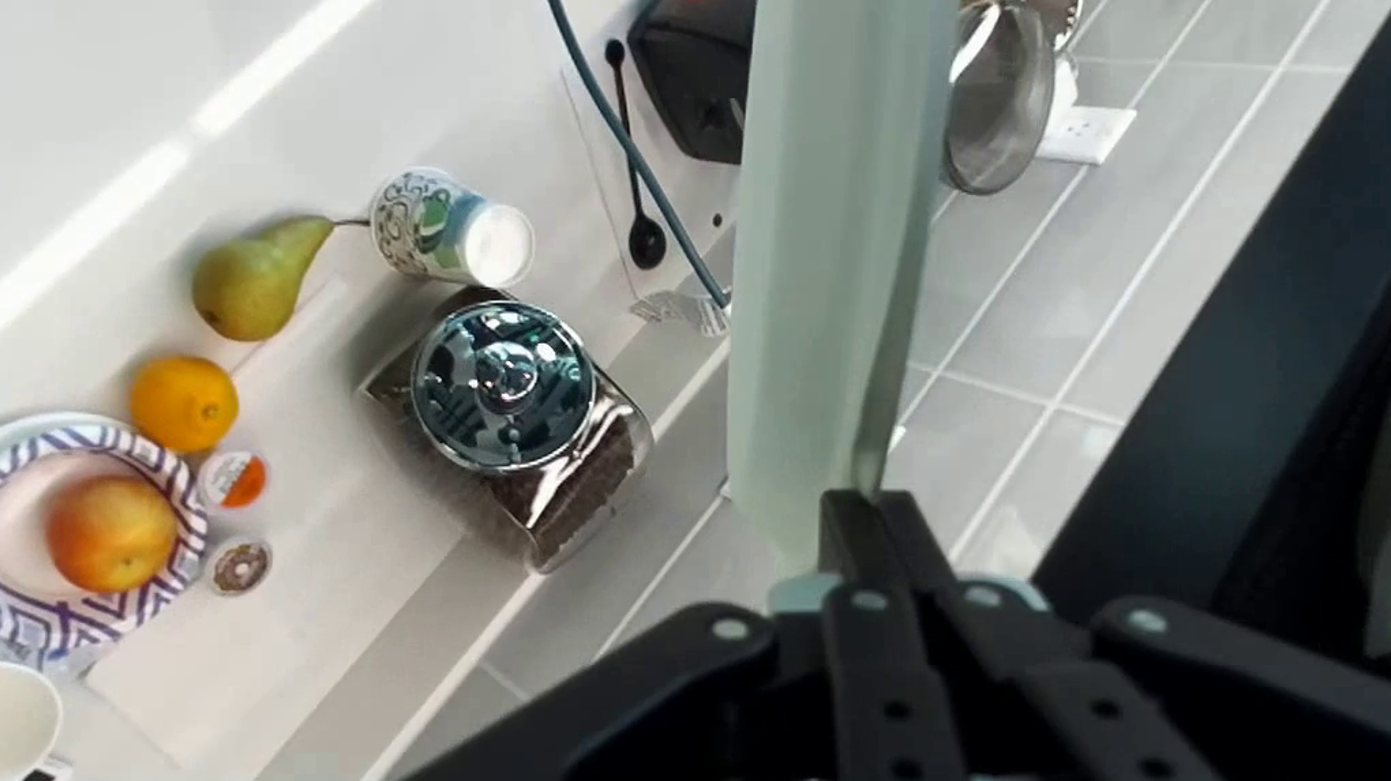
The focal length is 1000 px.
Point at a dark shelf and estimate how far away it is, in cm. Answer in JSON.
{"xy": [1275, 340], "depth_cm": 31.0}
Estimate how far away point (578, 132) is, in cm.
88.0
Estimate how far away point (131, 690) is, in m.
0.731
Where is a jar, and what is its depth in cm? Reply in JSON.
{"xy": [585, 499], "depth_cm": 76.0}
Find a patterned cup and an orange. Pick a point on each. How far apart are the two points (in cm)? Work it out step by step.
Patterned cup: at (426, 225), depth ≈ 73.2 cm
Orange: at (184, 404), depth ≈ 66.4 cm
Gap across the image ≈ 19.5 cm
Depth gap = 73.2 - 66.4 = 6.8 cm
Distance = sqrt(gap across the image^2 + depth gap^2) = sqrt(19.5^2 + 6.8^2) = 20.7 cm
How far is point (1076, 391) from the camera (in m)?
0.759
